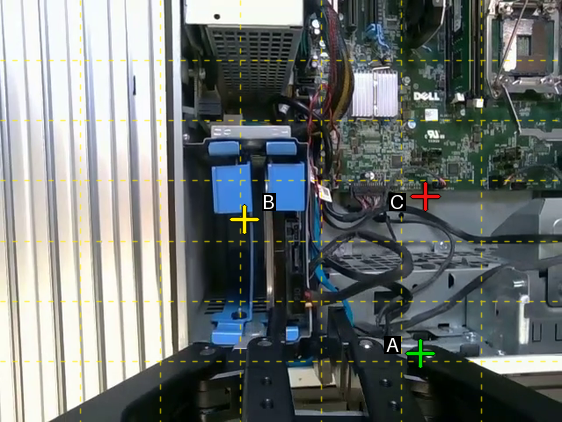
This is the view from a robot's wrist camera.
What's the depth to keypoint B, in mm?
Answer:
Around 332 millimetres.
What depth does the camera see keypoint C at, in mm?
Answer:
About 355 millimetres from the camera.
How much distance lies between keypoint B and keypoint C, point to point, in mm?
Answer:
Estimated: 185 millimetres.
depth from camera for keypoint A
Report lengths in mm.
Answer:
I'd say 110 millimetres.
